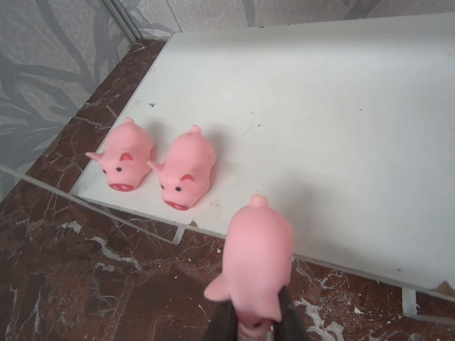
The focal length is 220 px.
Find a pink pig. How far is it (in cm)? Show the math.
Position in the image: (251, 281)
Endpoints: (223, 253), (289, 278)
Size in the image = √((289 - 223)² + (278 - 253)²) = 71 px
True size ≈ 2.7 cm
Distance = focal length × true size / size in the image = 220 × 2.7 / 71 = 8.4 cm
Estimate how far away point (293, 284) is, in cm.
25.6
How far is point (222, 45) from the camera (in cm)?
22.5
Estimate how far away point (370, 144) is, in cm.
13.6
